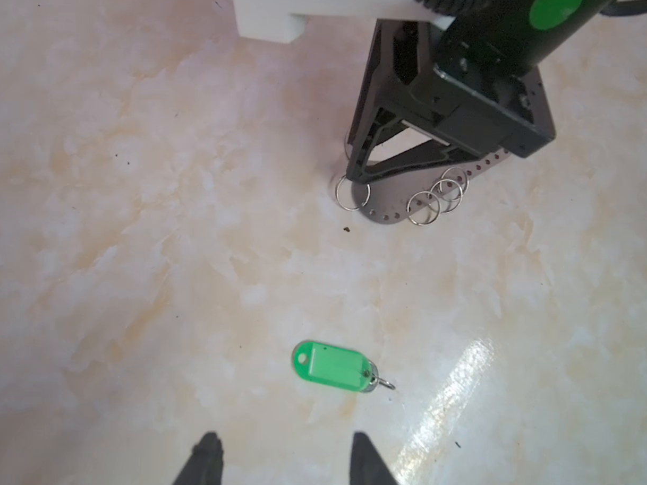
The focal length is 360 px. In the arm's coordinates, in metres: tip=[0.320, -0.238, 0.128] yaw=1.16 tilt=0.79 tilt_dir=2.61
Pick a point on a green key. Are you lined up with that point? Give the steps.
Green key: pixel (332, 375)
Where the gripper would land if it went straight down: (253, 410)
Gap right in the picture: about 0.048 m
Gap up in the picture: about 0.018 m
Picture right, in the arm's axes = (cos(yaw), sin(yaw)) = (cos(1.16), sin(1.16)) = (0.399, 0.917)
Picture up, in the arm's axes = (-sin(yaw), cos(yaw)) = (-0.917, 0.399)
Move = gap right * picture right + gap up * picture up = 0.048 * (0.399, 0.917) + 0.018 * (-0.917, 0.399) = (0.003, 0.051) m
Target = tip + move = (0.320, -0.238) + (0.003, 0.051) = (0.323, -0.187) m
Distance to move = sqrt(0.003^2 + 0.051^2) = 0.051 m
Lined up (within 0.02 m)? 0.051 >= 0.02, so no
